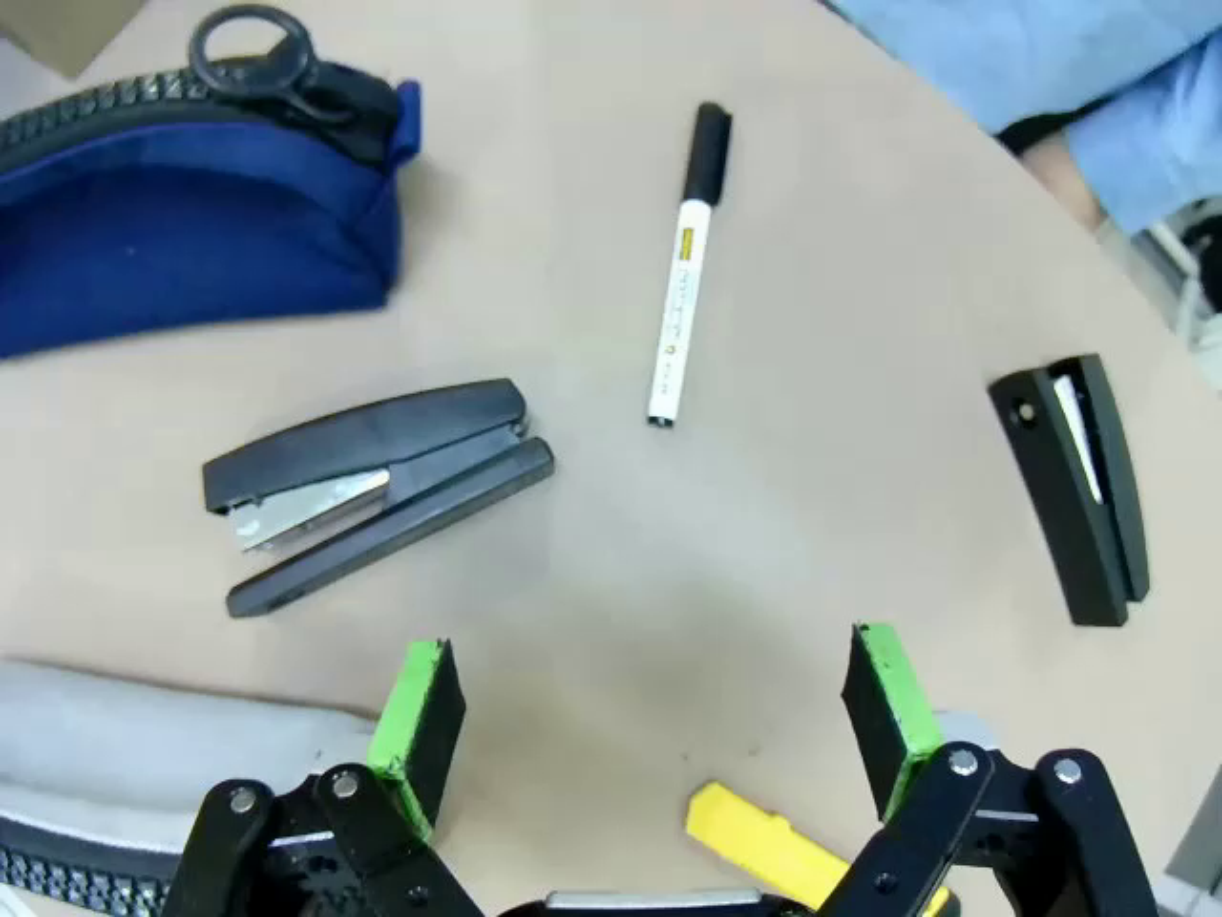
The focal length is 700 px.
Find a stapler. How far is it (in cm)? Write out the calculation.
Position in the image: (373, 488)
Opposite edges: (332, 414), (398, 548)
Size in pixels = √((398 − 332)² + (548 − 414)²) = 149 px
Actual size ≈ 5.0 cm
Depth = focal length × actual size / size in pixels = 700 × 5.0 / 149 = 23.5 cm
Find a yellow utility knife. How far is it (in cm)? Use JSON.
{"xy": [762, 837], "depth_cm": 23.8}
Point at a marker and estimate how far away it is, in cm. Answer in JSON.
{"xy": [686, 268], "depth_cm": 25.5}
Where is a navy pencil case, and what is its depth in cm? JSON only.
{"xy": [193, 213], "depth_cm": 18.6}
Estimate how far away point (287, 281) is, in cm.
21.7
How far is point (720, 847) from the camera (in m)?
0.237
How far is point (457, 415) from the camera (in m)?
0.220
